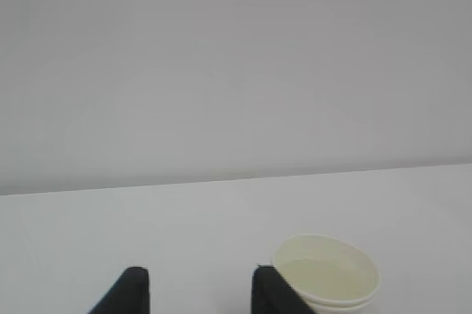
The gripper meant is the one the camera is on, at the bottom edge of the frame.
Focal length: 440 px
What lateral correction lines the TCP up with the cup?
A: left by 0.092 metres
B: right by 0.092 metres
B
What's the forward offset of the cup from the fingertips along the tool axis?
A: 0.168 metres
B: 0.259 metres
A
